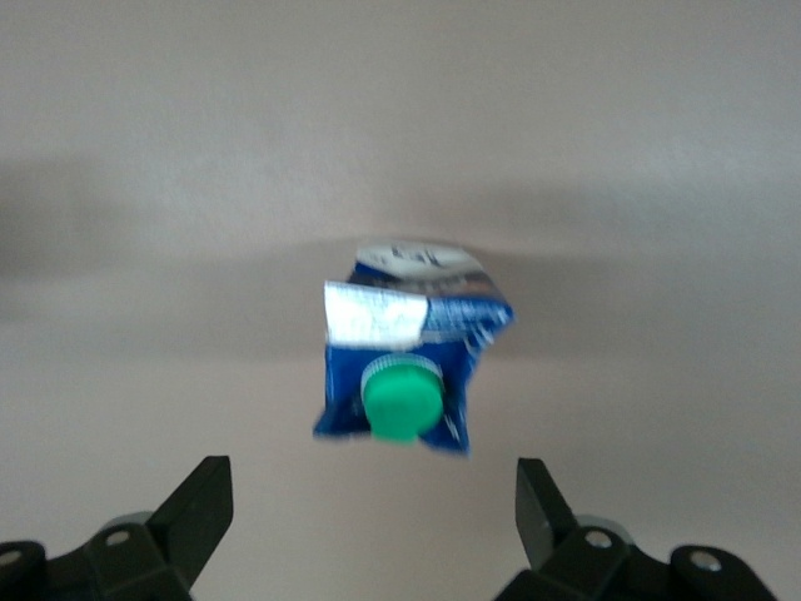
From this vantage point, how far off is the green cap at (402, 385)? 7 in
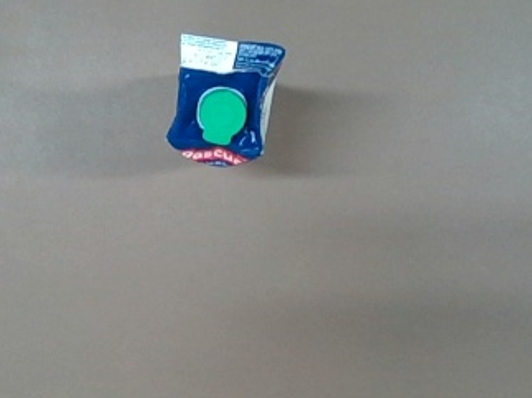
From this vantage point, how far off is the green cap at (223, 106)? 16 in
